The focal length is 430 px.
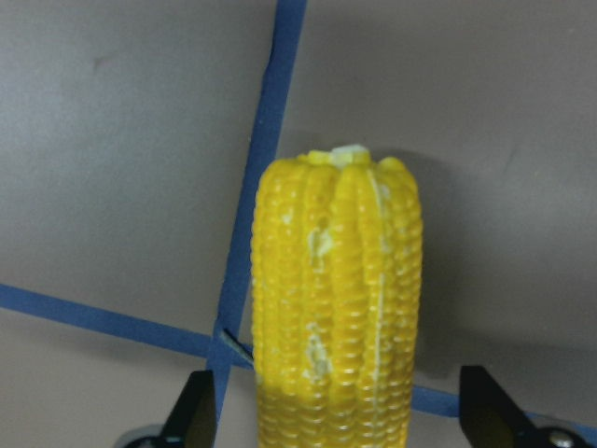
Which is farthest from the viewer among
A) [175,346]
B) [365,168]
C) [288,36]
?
[175,346]

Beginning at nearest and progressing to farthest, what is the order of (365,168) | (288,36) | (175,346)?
(365,168) → (288,36) → (175,346)

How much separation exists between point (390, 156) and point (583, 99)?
6.7 cm

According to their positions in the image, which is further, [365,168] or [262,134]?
[262,134]

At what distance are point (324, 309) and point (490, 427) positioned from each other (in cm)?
6.0

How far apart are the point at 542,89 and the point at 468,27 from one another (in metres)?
0.033

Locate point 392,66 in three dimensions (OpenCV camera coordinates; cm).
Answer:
(3.1, -5.5, 14.9)

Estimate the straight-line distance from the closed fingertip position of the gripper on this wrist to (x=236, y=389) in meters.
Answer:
0.042

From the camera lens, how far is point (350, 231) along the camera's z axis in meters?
0.111

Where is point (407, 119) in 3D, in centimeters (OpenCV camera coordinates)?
(3.7, -3.7, 15.2)

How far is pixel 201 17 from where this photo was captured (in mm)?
150

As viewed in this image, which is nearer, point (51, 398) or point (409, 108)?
point (409, 108)

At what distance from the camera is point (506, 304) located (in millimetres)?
161

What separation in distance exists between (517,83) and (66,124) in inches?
6.35

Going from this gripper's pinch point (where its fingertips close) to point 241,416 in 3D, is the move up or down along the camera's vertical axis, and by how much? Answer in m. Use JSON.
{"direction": "down", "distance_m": 0.020}

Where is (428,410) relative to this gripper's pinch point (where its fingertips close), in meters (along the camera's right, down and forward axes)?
(0.038, 0.015, 0.010)

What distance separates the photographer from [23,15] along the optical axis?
15.4cm

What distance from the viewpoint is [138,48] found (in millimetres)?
154

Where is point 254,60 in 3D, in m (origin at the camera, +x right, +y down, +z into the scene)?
(-0.016, -0.058, 0.152)

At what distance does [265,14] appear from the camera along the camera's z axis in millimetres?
149

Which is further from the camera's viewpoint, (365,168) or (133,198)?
(133,198)

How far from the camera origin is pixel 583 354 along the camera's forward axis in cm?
16.3

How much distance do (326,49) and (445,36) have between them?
4.1 cm

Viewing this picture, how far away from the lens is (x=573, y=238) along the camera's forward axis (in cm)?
15.5

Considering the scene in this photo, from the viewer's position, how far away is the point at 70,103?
0.158 metres

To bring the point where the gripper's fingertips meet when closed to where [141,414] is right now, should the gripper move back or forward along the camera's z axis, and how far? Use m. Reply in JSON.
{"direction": "forward", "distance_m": 0.019}

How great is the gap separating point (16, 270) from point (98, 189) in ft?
0.160
